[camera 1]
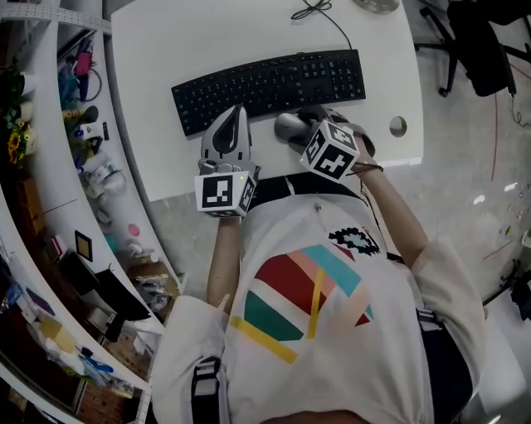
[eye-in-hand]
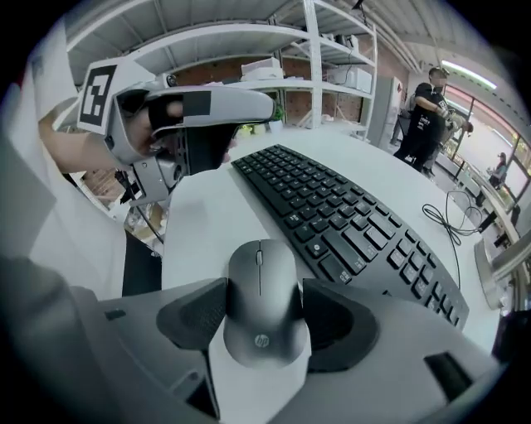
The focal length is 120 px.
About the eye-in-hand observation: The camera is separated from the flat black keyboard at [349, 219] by 12.4 centimeters.
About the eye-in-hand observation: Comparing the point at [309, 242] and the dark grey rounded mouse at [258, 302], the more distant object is the point at [309, 242].
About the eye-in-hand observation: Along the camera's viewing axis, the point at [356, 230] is 11.4 centimeters out.
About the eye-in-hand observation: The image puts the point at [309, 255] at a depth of 11.3 centimeters.
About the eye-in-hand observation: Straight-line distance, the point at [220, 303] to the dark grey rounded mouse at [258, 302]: 2.8 centimeters.
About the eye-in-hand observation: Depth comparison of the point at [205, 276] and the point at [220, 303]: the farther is the point at [205, 276].
